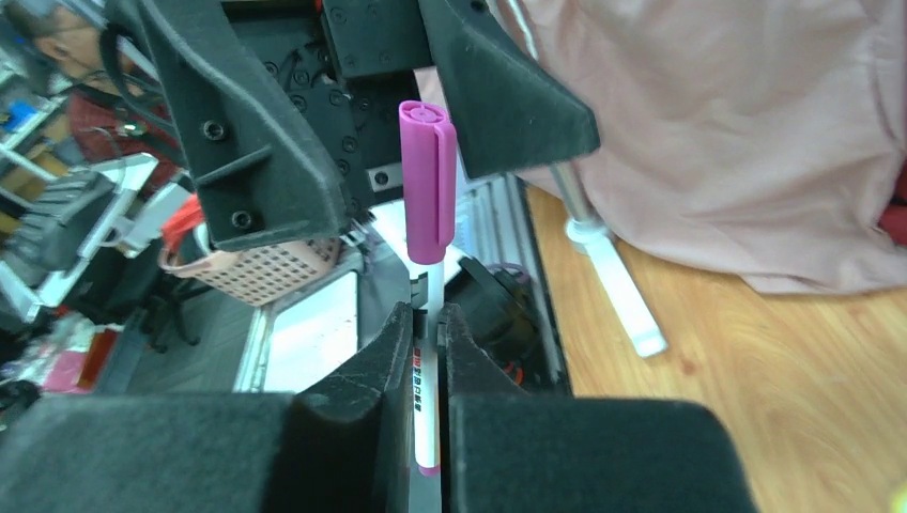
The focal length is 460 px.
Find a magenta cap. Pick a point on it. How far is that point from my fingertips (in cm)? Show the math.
Where the fingertips would meet: pixel (430, 314), depth ≈ 14.9 cm
Magenta cap: pixel (426, 127), depth ≈ 10.5 cm
Ahead = object depth − fingertip depth = 10.5 − 14.9 = -4.4 cm
Right of the fingertips ≈ 0.1 cm
Down from the fingertips ≈ -4.9 cm
Total distance = √(ahead² + right² + down²) = √((-4.4)² + 0.1² + (-4.9)²) = 6.6 cm
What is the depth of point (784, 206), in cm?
42.2
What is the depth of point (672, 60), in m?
0.36
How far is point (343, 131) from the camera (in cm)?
17.7
